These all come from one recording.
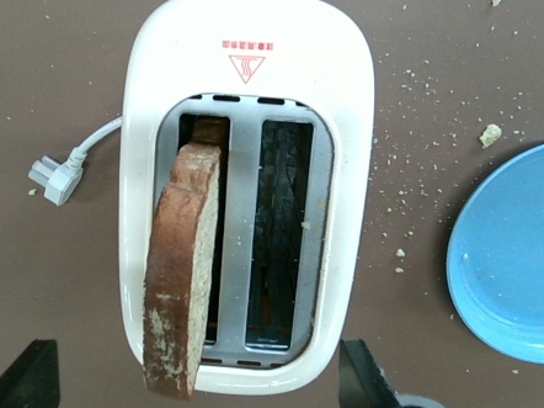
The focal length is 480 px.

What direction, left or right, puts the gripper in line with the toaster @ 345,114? right
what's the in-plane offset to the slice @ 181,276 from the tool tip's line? 0.3 inches left / 0.8 inches up
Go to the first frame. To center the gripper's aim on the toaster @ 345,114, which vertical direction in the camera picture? up
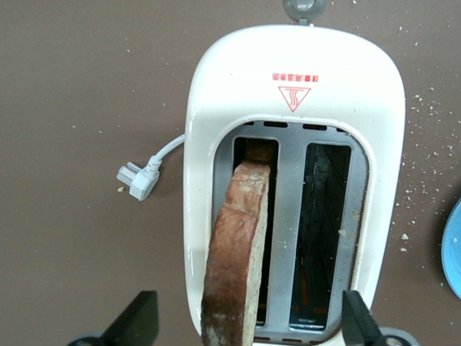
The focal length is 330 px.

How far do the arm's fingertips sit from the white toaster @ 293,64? approximately 4.8 inches
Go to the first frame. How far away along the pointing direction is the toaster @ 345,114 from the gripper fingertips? approximately 3.0 inches
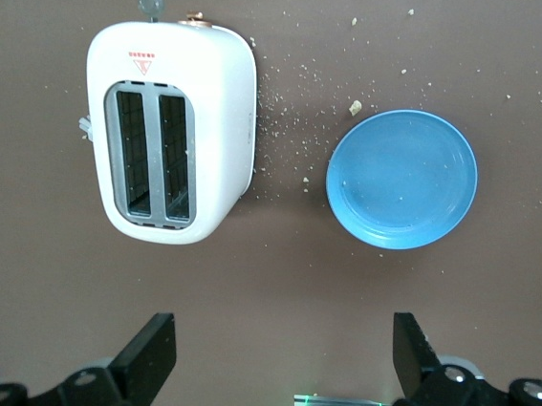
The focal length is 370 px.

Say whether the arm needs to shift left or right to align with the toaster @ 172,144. left
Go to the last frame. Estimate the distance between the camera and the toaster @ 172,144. approximately 15.0 inches
